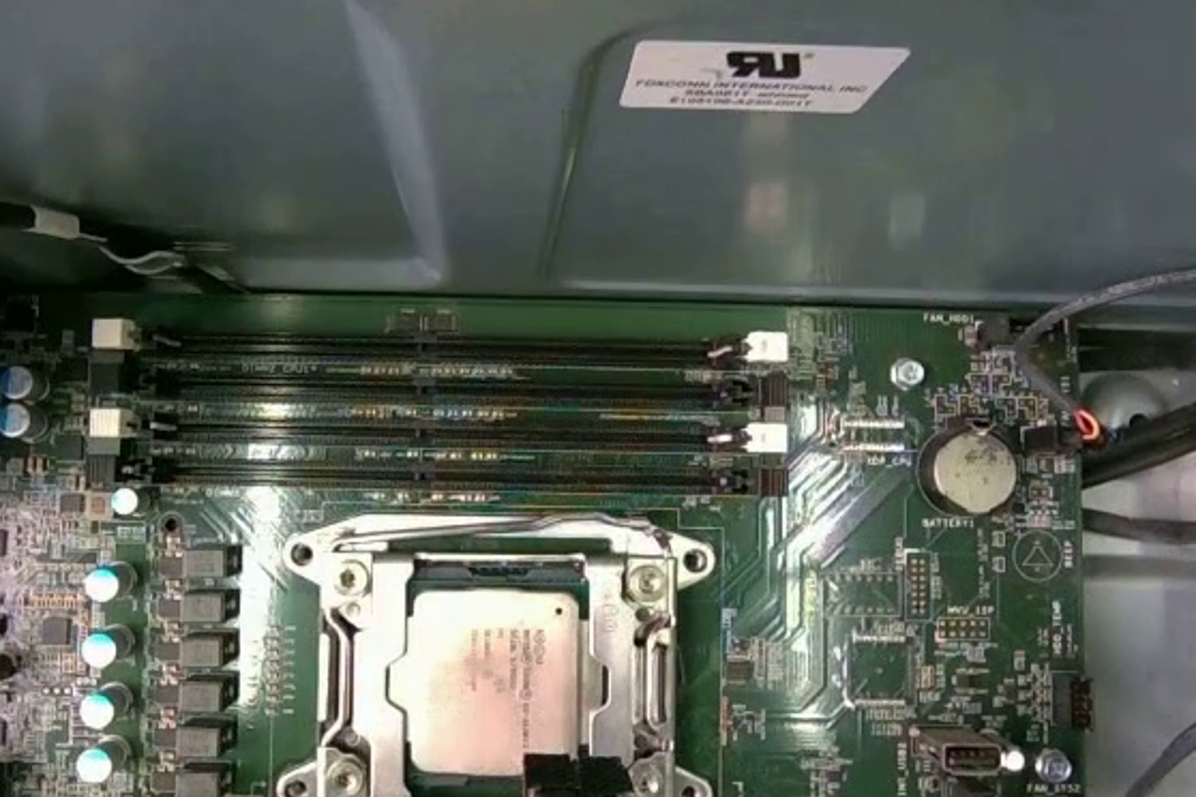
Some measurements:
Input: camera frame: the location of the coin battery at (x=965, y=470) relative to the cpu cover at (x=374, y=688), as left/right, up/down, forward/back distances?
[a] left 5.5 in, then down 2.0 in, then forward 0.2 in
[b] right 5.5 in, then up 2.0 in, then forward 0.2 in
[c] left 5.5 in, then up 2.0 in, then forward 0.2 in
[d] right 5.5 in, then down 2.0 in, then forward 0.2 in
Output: [b] right 5.5 in, then up 2.0 in, then forward 0.2 in
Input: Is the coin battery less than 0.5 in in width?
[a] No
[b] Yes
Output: [a] No
